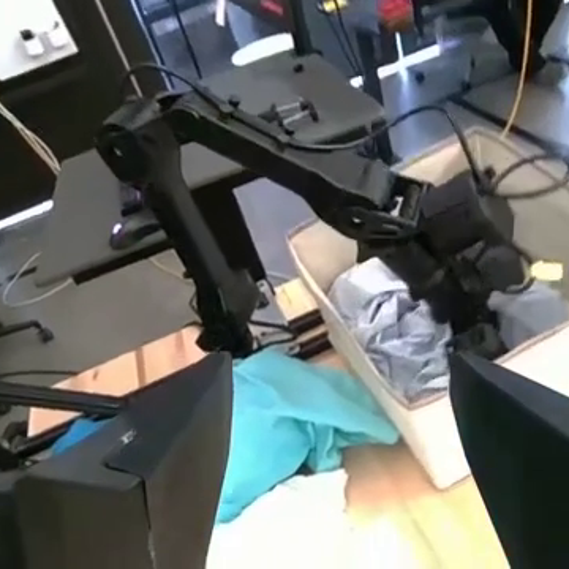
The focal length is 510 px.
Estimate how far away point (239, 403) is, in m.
0.627
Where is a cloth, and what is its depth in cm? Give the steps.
Pixel: (307, 413)
Endpoints: (251, 358), (301, 463)
Size in the image = sqrt((301 - 251)^2 + (463 - 358)^2) = 116 px
Physical size: about 14.6 cm
Distance from the camera = focal length * physical size / size in the image = 510 * 14.6 / 116 = 64.2 cm
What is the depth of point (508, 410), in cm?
8.3
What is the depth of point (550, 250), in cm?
62.4
